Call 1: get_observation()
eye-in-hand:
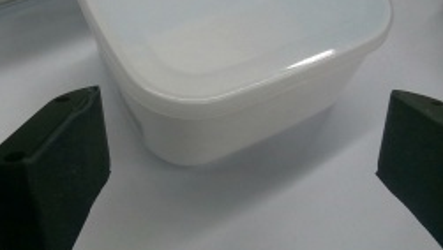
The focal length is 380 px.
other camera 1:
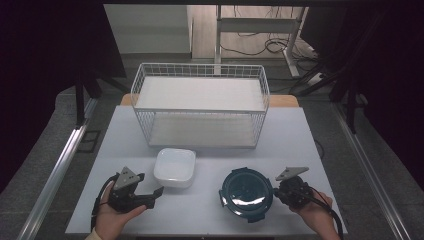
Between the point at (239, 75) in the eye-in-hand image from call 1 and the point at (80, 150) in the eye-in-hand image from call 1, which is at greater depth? the point at (239, 75) in the eye-in-hand image from call 1
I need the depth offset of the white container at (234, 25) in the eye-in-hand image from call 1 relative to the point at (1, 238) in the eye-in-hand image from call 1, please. approximately 0.077 meters
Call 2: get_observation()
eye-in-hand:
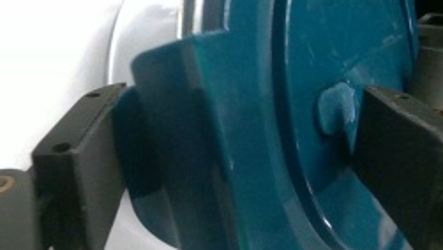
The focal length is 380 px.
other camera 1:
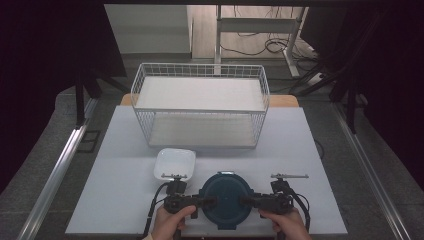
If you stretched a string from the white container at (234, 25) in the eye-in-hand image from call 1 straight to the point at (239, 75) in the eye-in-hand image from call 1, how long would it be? approximately 0.024 meters
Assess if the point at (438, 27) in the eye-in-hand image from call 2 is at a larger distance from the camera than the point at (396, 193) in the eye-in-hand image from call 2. yes
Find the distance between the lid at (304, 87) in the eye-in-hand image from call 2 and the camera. approximately 0.094 meters
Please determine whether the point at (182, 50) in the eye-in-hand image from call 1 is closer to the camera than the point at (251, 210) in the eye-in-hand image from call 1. yes
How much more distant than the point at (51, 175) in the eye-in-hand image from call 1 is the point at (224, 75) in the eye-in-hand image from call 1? approximately 0.061 meters
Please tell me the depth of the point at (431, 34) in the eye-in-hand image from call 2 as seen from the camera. approximately 0.206 meters
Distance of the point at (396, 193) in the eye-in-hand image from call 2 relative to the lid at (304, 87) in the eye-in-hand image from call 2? approximately 0.033 meters
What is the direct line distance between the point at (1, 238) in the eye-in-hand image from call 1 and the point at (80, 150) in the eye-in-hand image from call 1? approximately 0.025 meters
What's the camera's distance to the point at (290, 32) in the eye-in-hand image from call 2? approximately 0.088 meters
